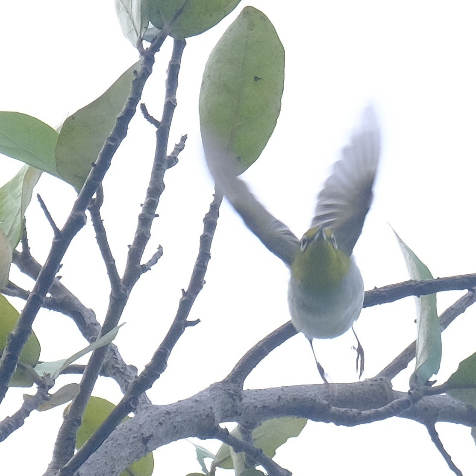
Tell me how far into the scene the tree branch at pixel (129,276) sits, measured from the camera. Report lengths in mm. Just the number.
422

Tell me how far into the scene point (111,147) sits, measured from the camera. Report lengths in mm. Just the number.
385

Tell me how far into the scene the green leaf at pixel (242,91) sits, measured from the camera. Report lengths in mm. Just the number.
465

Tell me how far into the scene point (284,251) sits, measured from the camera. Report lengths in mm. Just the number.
694

